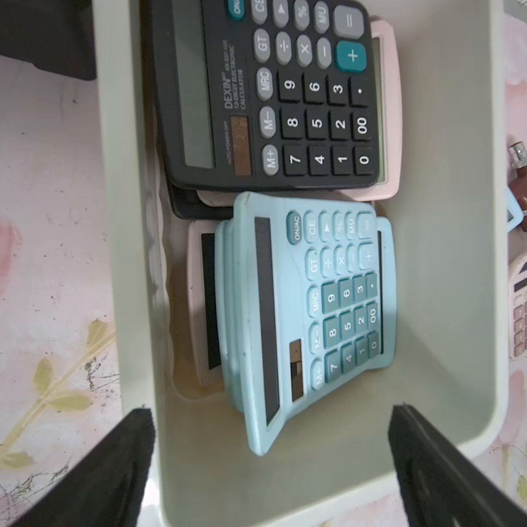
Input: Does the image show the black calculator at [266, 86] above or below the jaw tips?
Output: In the image, the black calculator at [266, 86] is above the jaw tips.
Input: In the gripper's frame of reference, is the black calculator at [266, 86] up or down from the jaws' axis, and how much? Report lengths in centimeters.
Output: The gripper's vertical error to the black calculator at [266, 86], expressed in its own frame, is 9 centimeters up.
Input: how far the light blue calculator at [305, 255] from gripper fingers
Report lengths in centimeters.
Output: About 11 centimeters from the light blue calculator at [305, 255].
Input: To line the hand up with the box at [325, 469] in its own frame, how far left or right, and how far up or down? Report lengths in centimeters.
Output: In the tool frame, pointing the fingers straight at the box at [325, 469] calls for a shift of 3 centimeters right and 8 centimeters down.
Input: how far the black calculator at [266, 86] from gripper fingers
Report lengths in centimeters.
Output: About 17 centimeters from the black calculator at [266, 86].
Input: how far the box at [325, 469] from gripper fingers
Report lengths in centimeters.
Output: About 9 centimeters from the box at [325, 469].
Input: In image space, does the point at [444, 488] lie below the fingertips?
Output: Yes.
